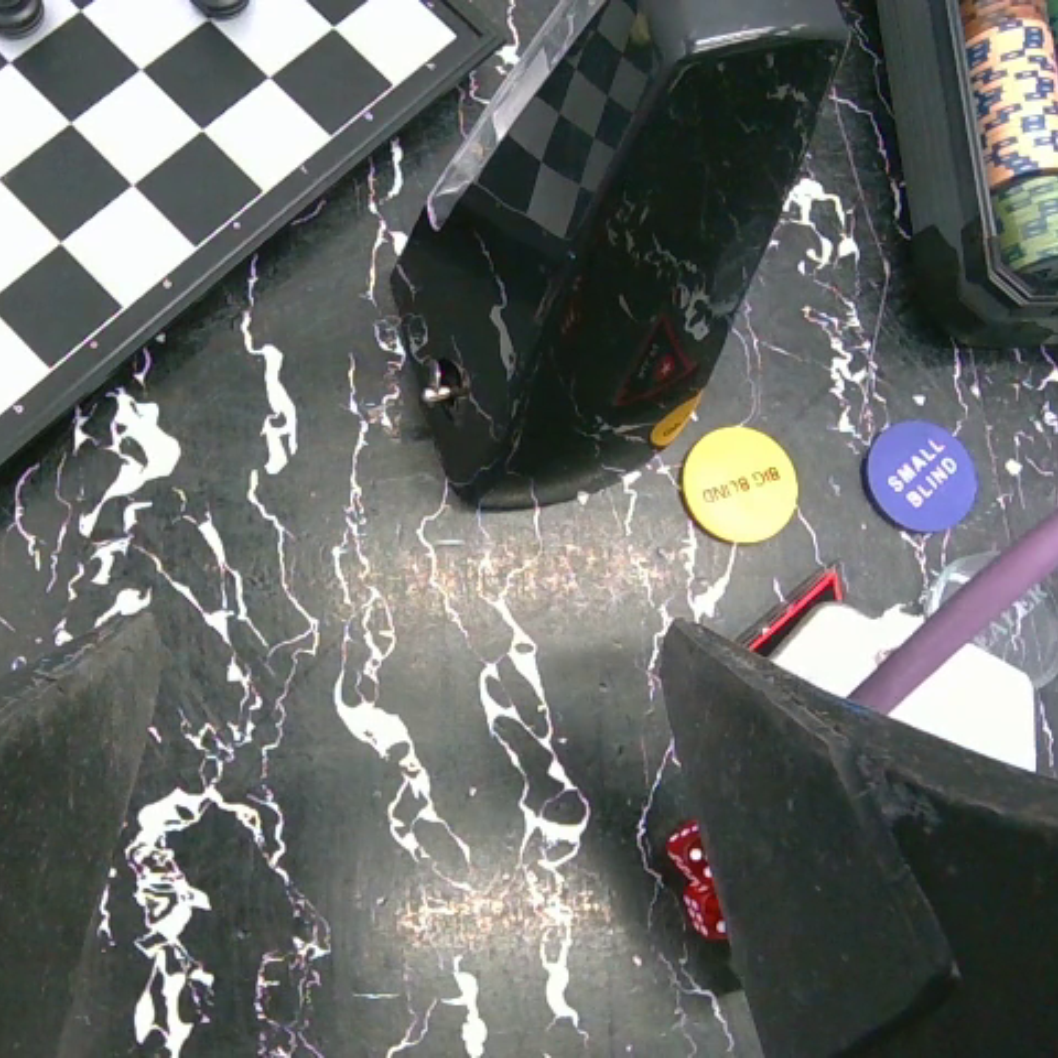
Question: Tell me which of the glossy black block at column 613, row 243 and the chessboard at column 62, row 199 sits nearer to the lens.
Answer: The nearer one is the glossy black block.

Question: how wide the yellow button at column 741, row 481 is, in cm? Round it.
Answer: 5 cm or so.

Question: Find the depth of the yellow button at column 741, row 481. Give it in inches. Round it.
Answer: It's about 14 in away.

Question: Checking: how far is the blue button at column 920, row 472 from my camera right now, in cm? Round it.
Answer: 36 cm or so.

